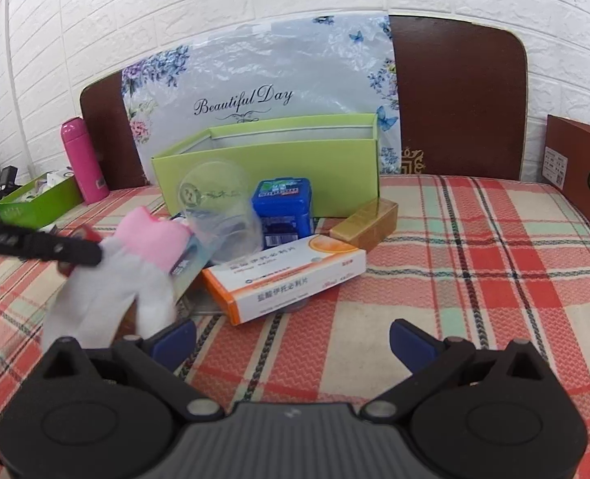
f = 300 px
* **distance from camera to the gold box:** 11 inches
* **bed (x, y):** can't see any bed
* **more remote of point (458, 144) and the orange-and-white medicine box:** point (458, 144)
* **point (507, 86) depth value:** 13 inches
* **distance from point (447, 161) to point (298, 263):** 13 inches
